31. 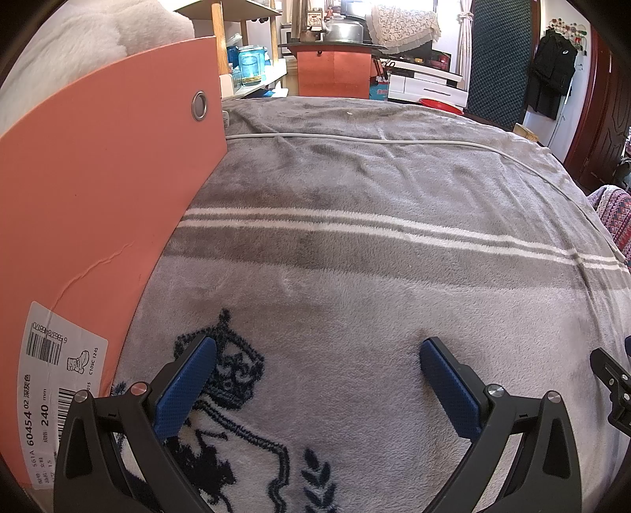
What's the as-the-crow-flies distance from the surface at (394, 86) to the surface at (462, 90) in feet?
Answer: Approx. 2.0 ft.
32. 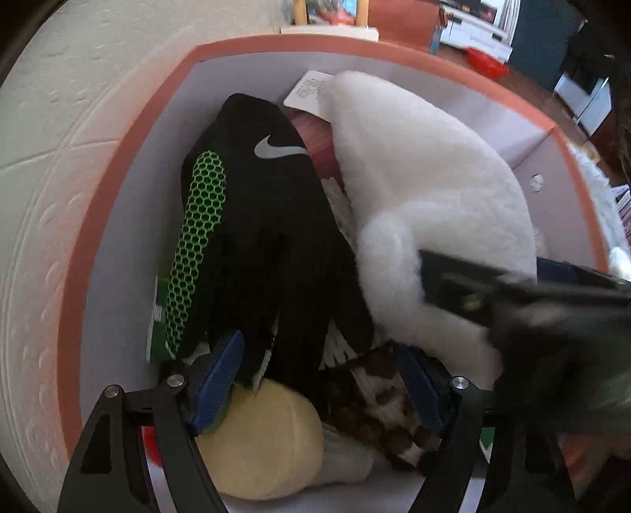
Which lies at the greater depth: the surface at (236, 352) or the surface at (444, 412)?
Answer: The surface at (236, 352).
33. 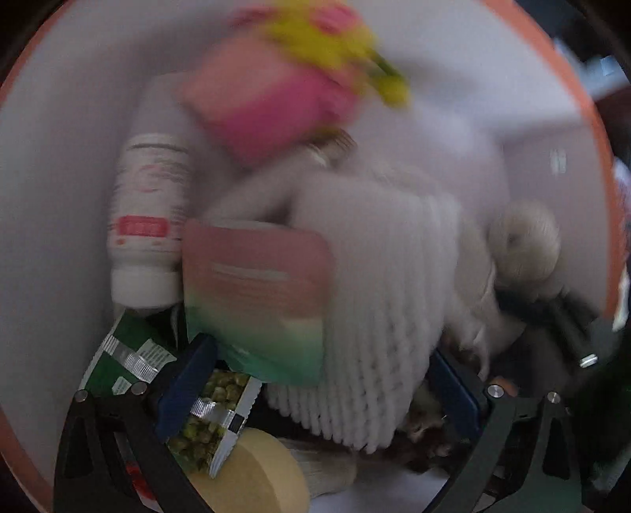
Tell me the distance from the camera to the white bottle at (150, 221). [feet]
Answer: Approx. 0.3 ft.
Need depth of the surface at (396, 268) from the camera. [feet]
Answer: Approx. 0.3 ft.
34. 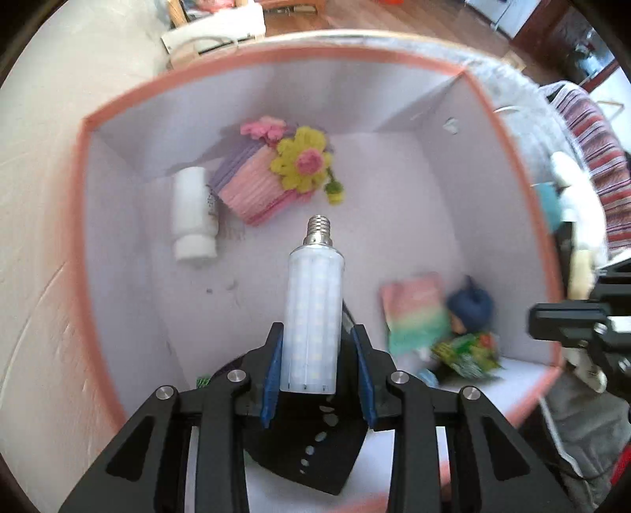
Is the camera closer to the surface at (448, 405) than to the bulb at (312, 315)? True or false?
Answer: True.
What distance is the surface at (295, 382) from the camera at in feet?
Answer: Approx. 0.3 ft.
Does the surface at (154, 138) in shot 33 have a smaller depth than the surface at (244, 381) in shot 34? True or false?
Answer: False.
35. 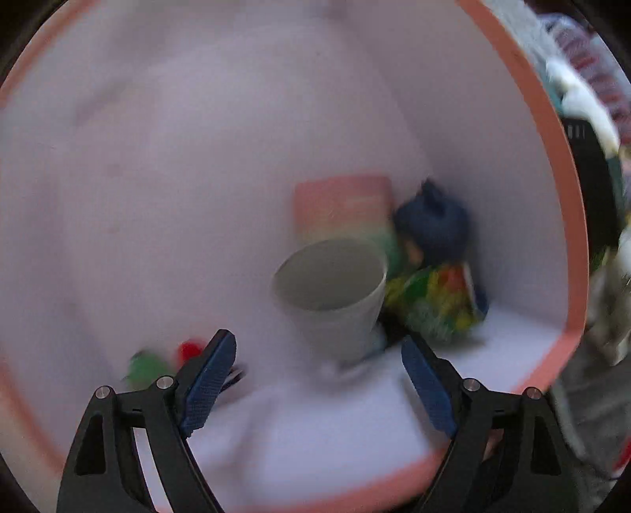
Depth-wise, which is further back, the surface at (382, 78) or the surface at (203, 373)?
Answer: The surface at (382, 78).
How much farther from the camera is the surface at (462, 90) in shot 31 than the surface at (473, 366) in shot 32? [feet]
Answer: 4.1 ft.
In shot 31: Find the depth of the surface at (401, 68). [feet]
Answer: Approx. 4.5 ft.
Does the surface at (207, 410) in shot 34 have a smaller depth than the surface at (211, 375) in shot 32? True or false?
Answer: True.
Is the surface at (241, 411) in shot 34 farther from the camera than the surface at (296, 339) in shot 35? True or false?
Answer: False.
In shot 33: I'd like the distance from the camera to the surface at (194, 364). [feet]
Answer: Approx. 0.3 ft.
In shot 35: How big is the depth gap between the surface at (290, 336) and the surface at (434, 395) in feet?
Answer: Approx. 0.6 ft.
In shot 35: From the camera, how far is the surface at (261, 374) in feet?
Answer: Approx. 0.9 ft.
